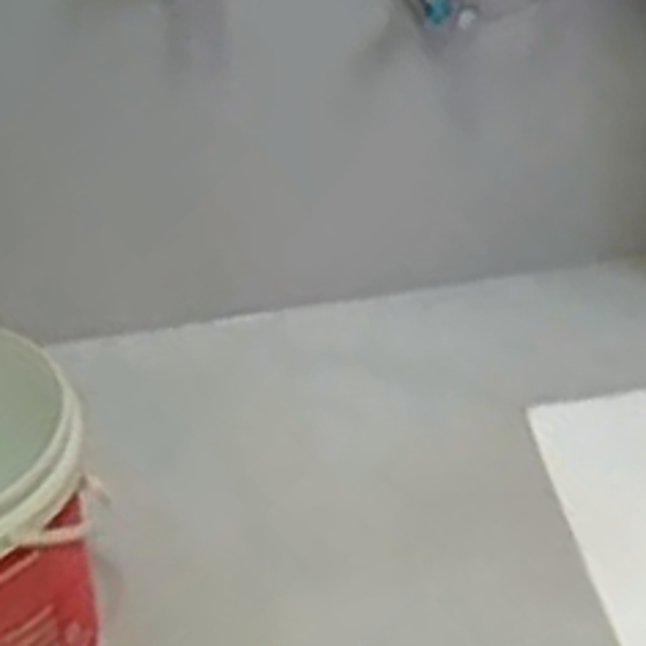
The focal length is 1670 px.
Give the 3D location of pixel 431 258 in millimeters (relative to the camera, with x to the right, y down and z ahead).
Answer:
(127, -75, 1953)

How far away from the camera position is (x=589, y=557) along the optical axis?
168.0cm

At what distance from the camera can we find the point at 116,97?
1599 mm

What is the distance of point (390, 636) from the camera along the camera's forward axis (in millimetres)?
1607

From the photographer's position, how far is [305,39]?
174.5 cm

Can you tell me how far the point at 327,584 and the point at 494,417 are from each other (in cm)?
27.6

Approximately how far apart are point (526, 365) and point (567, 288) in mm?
133

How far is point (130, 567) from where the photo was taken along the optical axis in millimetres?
1542

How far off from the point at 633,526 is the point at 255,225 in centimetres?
51.2

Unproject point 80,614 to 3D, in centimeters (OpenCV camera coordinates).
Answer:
(-21.6, 26.1, 149.3)

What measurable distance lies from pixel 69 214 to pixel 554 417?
0.550 meters

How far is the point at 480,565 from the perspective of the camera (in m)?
1.662

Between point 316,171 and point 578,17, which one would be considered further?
point 316,171

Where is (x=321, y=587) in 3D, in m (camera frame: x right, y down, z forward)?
(-0.001, 0.256, 1.613)

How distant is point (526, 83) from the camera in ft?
6.396

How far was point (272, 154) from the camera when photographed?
5.817 ft

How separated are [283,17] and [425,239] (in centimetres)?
35.2

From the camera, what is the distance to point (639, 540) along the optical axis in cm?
170.7

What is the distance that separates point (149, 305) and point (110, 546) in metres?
0.316
